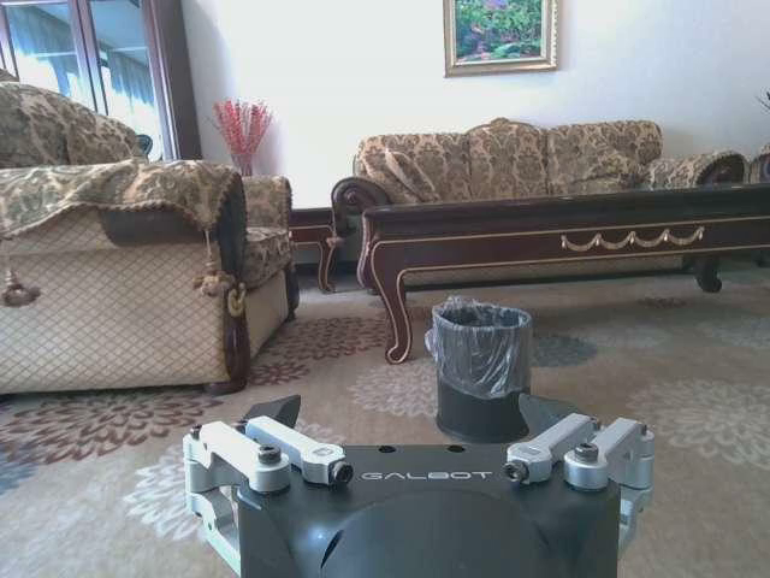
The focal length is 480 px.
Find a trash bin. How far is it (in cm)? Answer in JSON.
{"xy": [479, 342], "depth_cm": 98.4}
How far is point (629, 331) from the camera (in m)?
1.727
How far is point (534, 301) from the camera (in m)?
2.294
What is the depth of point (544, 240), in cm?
148.7
